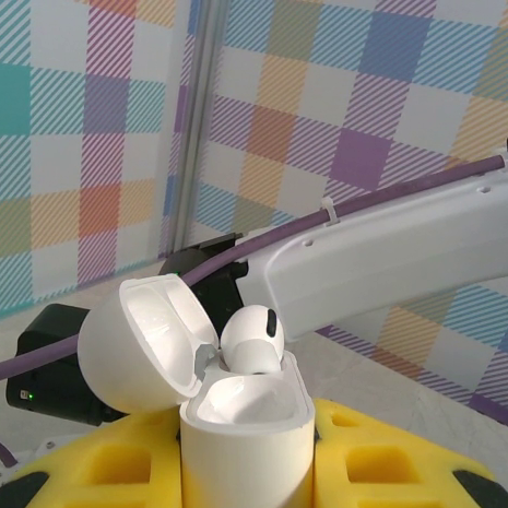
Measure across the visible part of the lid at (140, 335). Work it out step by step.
True size ≈ 2.0 cm
Opposite edges: (118, 290), (175, 404)
Size in pixels = √((175 − 118)² + (404 − 290)²) = 127 px
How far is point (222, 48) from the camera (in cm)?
80.2
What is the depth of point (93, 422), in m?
0.270
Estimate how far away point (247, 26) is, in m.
0.765
